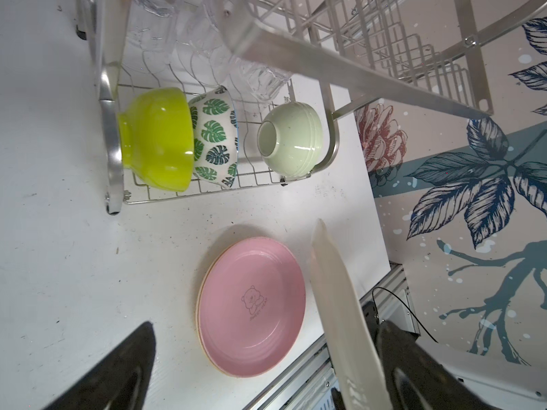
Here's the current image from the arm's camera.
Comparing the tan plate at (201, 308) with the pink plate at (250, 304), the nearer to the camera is the tan plate.
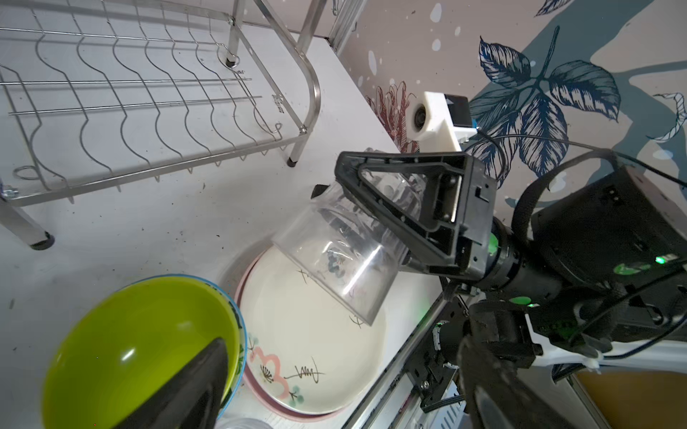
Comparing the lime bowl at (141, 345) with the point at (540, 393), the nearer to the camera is the lime bowl at (141, 345).
